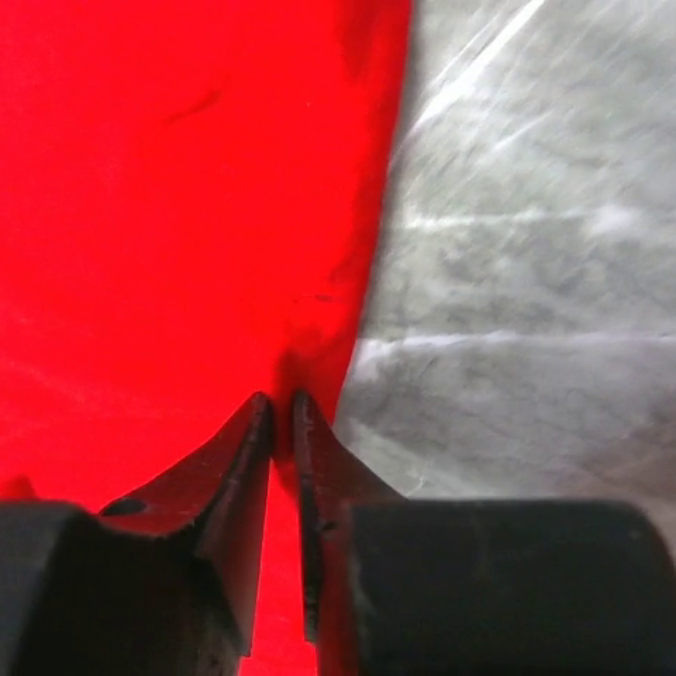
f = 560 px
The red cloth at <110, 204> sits 72 millimetres from the gripper's fingertips.
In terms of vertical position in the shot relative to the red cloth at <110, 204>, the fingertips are further down.
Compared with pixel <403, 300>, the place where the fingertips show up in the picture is lower.
